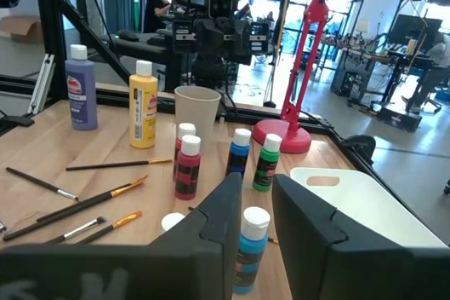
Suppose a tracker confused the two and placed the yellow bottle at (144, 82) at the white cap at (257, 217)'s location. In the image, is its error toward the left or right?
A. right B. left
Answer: A
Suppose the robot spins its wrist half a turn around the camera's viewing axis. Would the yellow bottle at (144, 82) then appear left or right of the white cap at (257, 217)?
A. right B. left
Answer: A
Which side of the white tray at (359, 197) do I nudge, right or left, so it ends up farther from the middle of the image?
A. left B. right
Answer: A
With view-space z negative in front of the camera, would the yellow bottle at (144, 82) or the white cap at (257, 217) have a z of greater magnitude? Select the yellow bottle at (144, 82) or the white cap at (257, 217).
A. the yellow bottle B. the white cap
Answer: A
